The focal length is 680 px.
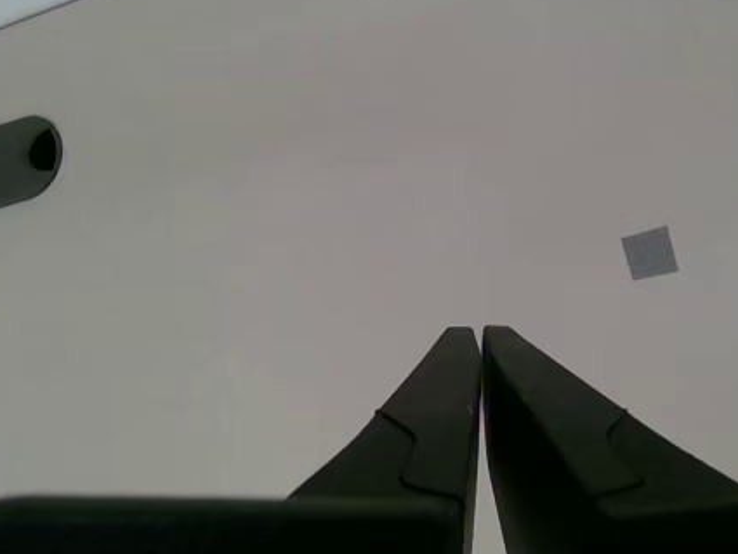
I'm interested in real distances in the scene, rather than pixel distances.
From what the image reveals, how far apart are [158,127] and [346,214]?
0.449ft

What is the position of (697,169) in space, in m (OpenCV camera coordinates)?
(0.162, -0.053, 0.324)

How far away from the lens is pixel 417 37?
0.373m

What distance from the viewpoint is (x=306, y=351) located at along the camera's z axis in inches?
14.85

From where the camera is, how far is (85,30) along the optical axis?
1.446ft

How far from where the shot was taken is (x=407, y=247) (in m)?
0.365

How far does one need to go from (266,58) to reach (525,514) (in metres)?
0.368

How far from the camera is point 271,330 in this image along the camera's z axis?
1.263 feet

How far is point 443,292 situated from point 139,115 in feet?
0.732

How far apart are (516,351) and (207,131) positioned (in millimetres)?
351

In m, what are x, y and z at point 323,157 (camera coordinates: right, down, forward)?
(-0.025, -0.068, 0.385)

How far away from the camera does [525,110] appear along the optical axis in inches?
13.85

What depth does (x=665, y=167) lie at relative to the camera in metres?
0.328

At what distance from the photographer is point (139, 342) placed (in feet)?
1.346

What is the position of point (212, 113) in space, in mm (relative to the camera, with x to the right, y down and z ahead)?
(-94, -99, 409)

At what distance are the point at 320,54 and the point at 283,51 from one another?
2.4 cm

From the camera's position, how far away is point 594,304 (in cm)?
33.3

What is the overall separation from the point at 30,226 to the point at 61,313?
0.062 meters
